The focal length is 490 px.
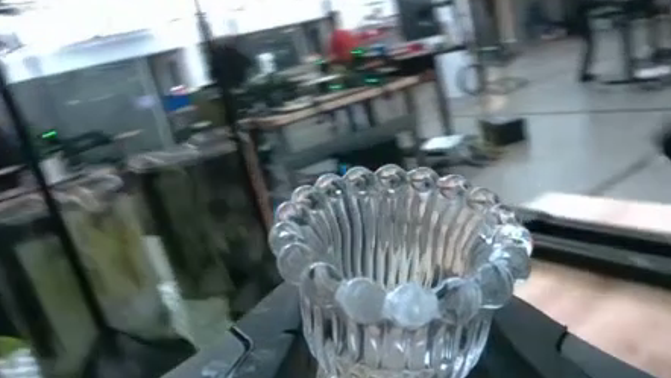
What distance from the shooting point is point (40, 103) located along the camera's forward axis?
392.1 centimetres

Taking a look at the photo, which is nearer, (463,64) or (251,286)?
(251,286)

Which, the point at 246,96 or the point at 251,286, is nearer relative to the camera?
the point at 251,286

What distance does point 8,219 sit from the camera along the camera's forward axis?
9.98 inches

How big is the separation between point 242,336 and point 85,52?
455.5cm

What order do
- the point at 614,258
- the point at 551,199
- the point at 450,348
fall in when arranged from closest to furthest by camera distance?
1. the point at 450,348
2. the point at 614,258
3. the point at 551,199

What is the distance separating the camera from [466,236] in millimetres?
92

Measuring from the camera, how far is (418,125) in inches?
148.54

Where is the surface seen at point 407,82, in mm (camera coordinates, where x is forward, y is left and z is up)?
(3592, -525, 768)

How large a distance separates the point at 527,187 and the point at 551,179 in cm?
17.4

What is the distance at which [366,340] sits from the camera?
7.2cm

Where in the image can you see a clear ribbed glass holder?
(395, 296)

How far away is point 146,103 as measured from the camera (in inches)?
168.96

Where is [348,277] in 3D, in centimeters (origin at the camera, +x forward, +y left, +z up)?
(9.4, -0.3, -1.7)

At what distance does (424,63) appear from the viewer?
12.654 ft

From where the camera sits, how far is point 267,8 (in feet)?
13.614

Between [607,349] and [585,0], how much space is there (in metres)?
5.062
